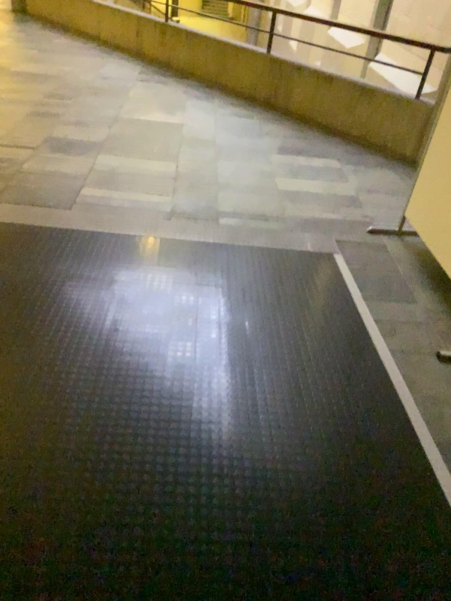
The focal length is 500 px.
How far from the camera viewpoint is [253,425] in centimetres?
174

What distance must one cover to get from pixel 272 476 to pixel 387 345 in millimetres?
1029

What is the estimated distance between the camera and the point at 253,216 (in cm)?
332

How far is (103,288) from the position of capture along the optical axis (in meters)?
2.37

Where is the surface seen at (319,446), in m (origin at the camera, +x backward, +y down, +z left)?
(-1.70, 0.51, -0.32)

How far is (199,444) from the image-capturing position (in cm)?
164

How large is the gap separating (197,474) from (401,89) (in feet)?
14.1

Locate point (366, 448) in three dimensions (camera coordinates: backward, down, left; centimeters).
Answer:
(-172, 53, -48)

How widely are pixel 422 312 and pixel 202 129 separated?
2.92 metres

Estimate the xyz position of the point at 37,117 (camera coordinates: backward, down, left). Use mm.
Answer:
(-4418, -1554, 1645)

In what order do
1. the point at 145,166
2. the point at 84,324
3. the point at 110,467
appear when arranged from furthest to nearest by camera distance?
1. the point at 145,166
2. the point at 84,324
3. the point at 110,467

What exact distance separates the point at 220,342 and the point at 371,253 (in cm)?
140

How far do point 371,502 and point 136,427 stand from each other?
774 mm

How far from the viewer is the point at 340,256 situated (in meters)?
2.98

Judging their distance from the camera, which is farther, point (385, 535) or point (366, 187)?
point (366, 187)

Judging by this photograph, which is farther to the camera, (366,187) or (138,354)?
(366,187)

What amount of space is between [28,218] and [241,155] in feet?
6.49

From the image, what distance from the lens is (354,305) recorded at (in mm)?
2502

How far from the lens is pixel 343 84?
4.82m

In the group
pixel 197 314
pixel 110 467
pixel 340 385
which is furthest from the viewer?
pixel 197 314

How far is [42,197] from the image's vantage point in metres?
3.17

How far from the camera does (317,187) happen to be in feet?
12.7

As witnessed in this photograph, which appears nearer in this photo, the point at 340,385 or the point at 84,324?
the point at 340,385
